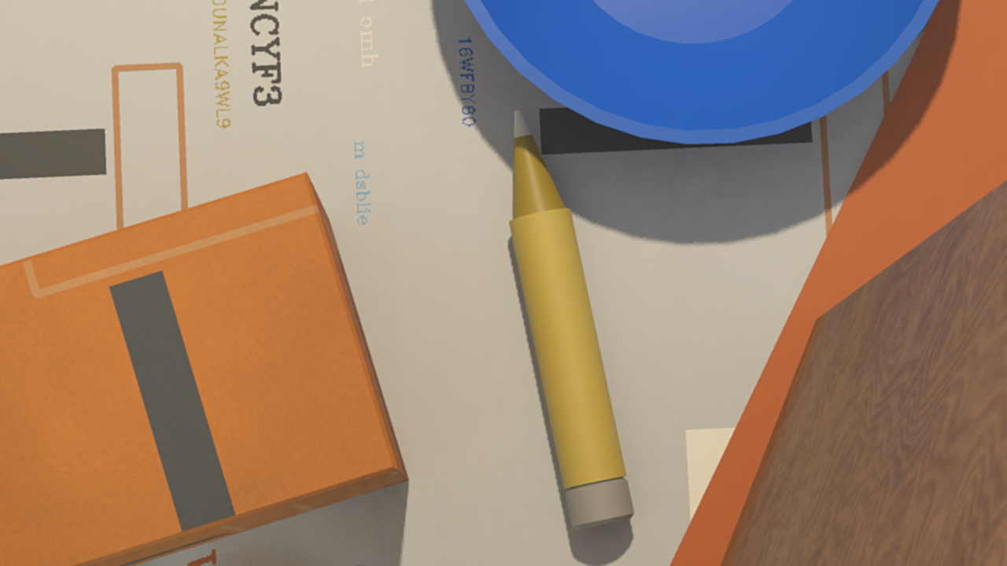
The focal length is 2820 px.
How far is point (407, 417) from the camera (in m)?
0.645
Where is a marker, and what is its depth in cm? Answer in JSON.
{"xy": [566, 342], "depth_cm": 63.2}
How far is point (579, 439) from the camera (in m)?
0.630
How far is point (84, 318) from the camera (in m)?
0.564
